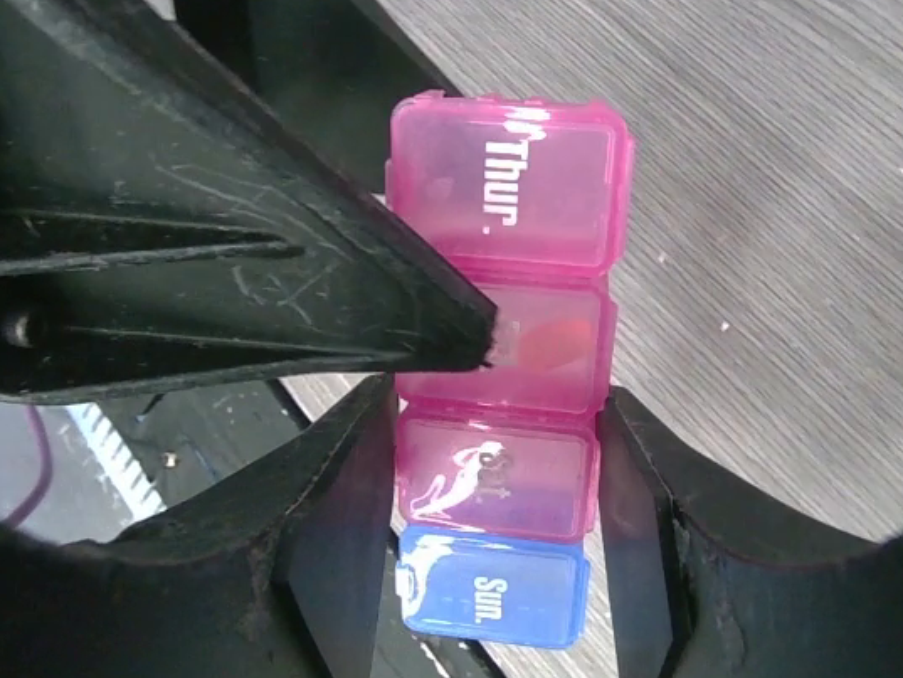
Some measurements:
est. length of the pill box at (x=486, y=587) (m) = 0.04
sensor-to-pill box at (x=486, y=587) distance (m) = 0.15
